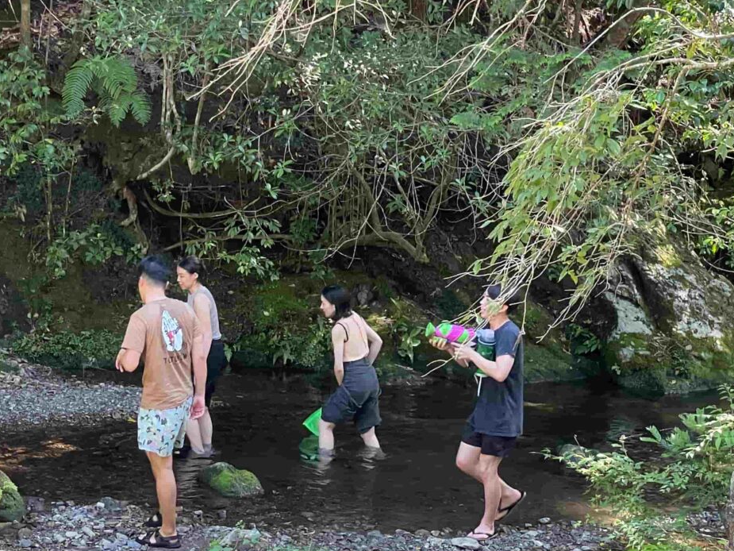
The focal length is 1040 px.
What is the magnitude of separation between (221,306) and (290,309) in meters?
1.01

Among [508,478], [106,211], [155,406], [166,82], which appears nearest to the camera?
[155,406]

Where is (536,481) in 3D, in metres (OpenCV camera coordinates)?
(1.54, 1.87, 9.74)

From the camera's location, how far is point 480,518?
28.5ft

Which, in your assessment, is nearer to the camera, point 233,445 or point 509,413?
point 509,413

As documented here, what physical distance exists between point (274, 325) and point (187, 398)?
7276mm

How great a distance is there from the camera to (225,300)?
49.5 ft

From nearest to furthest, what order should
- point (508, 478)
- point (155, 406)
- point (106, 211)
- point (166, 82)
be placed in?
point (155, 406) → point (508, 478) → point (166, 82) → point (106, 211)

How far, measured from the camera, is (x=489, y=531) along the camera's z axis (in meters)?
8.11

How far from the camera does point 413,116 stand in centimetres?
1270

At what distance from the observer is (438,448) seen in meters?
10.8

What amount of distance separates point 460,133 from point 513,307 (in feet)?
11.5

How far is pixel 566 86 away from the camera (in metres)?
10.2

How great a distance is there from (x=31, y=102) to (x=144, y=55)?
2.25 m

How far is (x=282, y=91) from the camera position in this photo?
13986mm

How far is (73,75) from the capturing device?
506 inches

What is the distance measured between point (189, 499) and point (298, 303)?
6.47m

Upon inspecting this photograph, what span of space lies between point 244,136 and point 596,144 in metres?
9.59

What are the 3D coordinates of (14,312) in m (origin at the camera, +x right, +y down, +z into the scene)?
(-4.83, 0.51, 14.01)

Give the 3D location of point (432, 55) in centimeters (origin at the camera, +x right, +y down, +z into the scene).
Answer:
(79, -265, 1250)

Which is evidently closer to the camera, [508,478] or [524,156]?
[524,156]

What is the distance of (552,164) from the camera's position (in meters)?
4.80

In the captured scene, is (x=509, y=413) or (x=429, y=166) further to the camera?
(x=429, y=166)
